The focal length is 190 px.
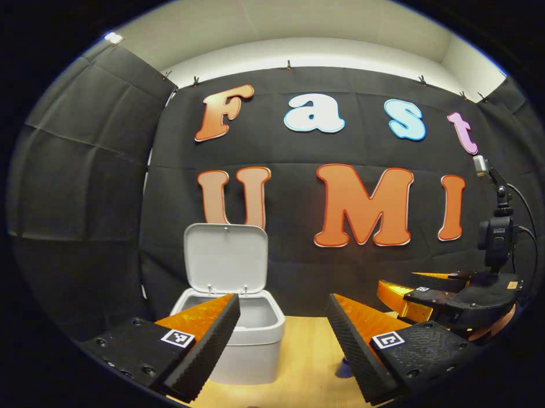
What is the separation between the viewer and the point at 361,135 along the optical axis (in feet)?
2.101

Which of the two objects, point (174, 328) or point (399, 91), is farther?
point (399, 91)

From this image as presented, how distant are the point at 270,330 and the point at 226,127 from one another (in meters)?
0.884

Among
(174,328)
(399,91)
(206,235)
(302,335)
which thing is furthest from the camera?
(399,91)

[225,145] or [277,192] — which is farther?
[225,145]

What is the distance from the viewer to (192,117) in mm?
870

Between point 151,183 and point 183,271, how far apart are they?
0.499 m

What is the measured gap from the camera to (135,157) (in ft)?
2.325

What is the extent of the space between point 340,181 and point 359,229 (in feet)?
0.676

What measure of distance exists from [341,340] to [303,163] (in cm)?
65.8

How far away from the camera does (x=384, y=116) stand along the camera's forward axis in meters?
0.630

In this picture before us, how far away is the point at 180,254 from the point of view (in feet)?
2.396

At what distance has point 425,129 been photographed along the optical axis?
0.560 m

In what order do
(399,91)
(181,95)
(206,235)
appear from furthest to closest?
(181,95), (399,91), (206,235)

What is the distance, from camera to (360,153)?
0.629 m

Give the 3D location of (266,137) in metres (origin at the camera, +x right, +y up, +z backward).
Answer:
(-0.029, 0.321, -0.739)

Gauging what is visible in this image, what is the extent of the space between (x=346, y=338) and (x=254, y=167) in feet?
2.117

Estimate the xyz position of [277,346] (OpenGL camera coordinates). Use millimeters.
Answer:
(5, -329, -273)

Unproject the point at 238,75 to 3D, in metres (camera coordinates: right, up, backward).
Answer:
(-0.231, 0.925, -0.901)

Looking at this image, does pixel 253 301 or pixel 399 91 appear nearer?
pixel 253 301

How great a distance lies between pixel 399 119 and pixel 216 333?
3.093 feet

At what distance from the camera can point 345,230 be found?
616 mm

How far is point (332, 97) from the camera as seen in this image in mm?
709
